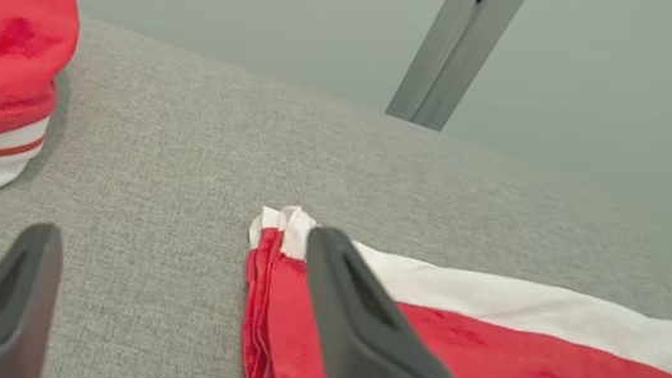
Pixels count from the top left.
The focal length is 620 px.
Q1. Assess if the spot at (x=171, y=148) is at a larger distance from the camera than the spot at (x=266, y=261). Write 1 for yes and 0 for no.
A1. 1

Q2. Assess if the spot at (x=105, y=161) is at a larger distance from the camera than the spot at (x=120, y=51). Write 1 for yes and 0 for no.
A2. 0

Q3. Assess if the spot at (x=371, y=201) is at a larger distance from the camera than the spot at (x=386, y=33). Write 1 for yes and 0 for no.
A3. 0

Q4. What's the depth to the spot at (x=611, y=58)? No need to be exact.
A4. The spot at (x=611, y=58) has a depth from the camera of 79 centimeters.

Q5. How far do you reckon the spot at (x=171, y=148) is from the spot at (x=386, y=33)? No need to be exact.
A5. The estimated distance from the spot at (x=386, y=33) to the spot at (x=171, y=148) is 49 centimeters.

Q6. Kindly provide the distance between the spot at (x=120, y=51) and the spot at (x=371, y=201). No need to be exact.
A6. Taking depth into account, the spot at (x=120, y=51) and the spot at (x=371, y=201) are 19 centimeters apart.

